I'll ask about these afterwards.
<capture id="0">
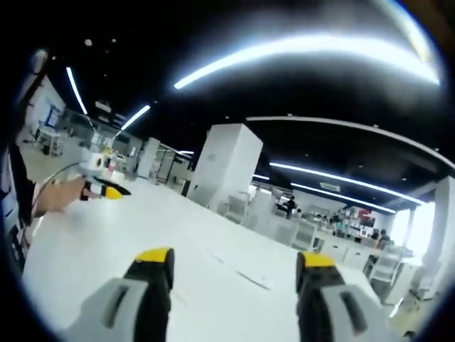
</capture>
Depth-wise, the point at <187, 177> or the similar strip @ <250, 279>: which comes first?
The similar strip @ <250, 279>.
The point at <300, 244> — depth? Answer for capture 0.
1.80 m.
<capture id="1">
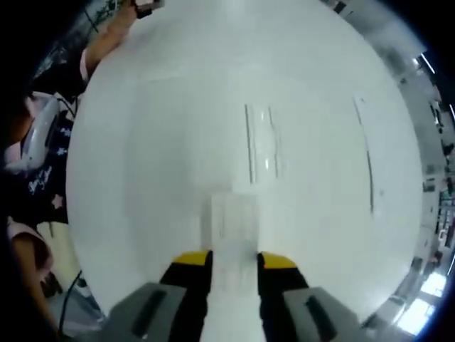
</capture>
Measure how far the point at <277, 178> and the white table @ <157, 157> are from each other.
0.14 m.
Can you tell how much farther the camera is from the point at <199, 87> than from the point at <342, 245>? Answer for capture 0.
0.79 m.
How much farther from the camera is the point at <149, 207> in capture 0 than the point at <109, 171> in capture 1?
0.58 m.
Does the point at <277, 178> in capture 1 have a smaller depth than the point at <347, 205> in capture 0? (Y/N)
Y.
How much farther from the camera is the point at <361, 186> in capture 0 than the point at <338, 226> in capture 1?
3.53 m.
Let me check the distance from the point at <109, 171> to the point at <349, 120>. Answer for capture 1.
0.38 m.
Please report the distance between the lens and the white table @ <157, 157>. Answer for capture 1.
0.15 m.
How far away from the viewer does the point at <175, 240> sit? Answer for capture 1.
0.15 m.
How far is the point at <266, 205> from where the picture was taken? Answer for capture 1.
0.16 m.
